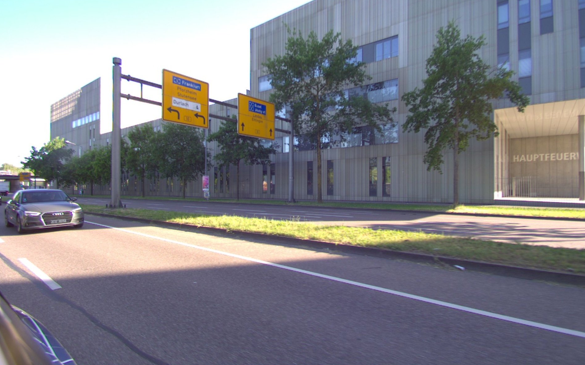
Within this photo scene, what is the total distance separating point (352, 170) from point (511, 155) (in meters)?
21.8

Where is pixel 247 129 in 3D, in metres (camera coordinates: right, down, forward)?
(-3.32, -3.83, 22.99)

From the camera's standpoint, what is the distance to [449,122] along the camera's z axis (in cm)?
2122

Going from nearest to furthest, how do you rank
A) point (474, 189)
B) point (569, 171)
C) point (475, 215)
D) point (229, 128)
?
point (475, 215) < point (474, 189) < point (229, 128) < point (569, 171)

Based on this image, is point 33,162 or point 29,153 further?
point 29,153

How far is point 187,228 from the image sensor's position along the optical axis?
10.0 m

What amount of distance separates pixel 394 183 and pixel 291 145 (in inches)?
394

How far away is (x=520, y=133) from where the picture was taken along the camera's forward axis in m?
37.4

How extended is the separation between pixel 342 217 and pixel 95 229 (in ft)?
33.6

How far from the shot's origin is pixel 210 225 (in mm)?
9708

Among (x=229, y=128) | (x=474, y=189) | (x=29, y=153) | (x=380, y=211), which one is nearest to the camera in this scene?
(x=380, y=211)

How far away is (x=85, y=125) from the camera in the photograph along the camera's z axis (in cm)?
7728

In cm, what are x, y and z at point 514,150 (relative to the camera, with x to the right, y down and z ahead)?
(2684, -375, 3783)

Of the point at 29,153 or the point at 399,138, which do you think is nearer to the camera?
the point at 399,138

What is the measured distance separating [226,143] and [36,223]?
2063 cm

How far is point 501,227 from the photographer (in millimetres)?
11106

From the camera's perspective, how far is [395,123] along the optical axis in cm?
2861

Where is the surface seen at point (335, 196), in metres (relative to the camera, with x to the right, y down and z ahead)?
(4.48, 1.44, 32.21)

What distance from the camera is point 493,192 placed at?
23783 mm

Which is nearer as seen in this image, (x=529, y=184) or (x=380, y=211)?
(x=380, y=211)

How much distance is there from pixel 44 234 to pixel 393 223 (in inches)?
474

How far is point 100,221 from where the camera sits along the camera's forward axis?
13.0 meters

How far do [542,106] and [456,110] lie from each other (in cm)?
762
